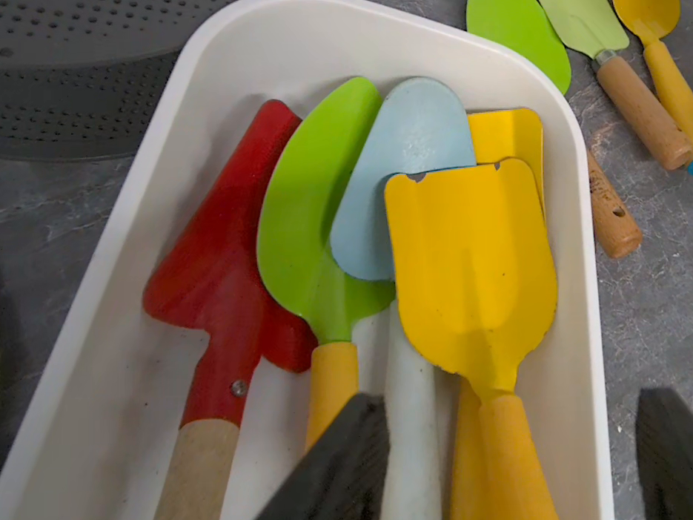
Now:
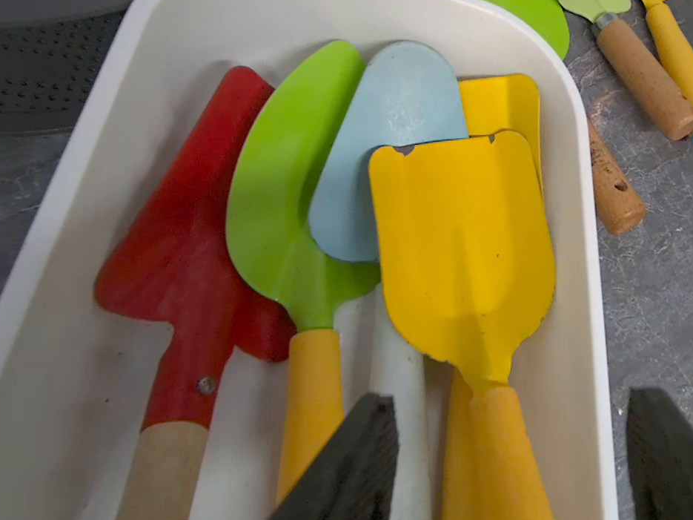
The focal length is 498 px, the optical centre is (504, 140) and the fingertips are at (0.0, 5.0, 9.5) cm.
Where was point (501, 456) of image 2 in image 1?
[508, 458]
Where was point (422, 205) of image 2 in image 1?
[434, 227]
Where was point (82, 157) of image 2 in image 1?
[142, 182]
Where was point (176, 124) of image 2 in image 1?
[214, 152]
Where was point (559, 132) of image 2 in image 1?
[560, 161]
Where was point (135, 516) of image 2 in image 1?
[177, 501]
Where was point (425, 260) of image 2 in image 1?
[436, 279]
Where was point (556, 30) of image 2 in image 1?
[559, 66]
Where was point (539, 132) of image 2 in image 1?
[542, 161]
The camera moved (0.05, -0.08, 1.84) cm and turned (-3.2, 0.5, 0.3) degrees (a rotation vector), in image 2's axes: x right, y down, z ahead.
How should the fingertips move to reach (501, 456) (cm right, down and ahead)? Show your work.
In image 1: (508, 458)
Lens distortion: small
Corrected for the turn = (508, 458) rotated by (3.2, -0.5, -0.3) degrees = (505, 420)
Parallax in y = 420 - 456 = -36 px
Pixels from centre = 420 - 140 = 280 px
Depth = (focal length * move down - pixels from centre * move ahead) / parallax = (498 * (-0.08) - 280 * 1.84) / (-36) = (-39.84 - 515.2) / (-36) = -555.04 / (-36) = 15.4 cm
Right of the camera ≈ -0.1 cm
Down from the camera ≈ 9.2 cm
From the fingertips = (right, down, depth) - fingertips = (-0.1, 9.2, 15.4) - (0.0, 5.0, 9.5) = (-0.1, 4.2, 5.9) cm
Between the fingers? no
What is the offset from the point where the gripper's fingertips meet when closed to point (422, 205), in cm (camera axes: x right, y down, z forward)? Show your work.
In image 1: (434, 227)
Lens distortion: small
Corrected for the turn = (434, 227) rotated by (3.2, -0.5, -0.3) degrees = (431, 199)
Parallax in x = 431 - 422 = 9 px, too small to triangulate
Depth ≈ 19.8 cm
Right of the camera ≈ -3.3 cm
Down from the camera ≈ 2.4 cm
From the fingertips = (right, down, depth) - fingertips = (-3.3, 2.4, 19.8) - (0.0, 5.0, 9.5) = (-3.3, -2.6, 10.3) cm
Between the fingers? no
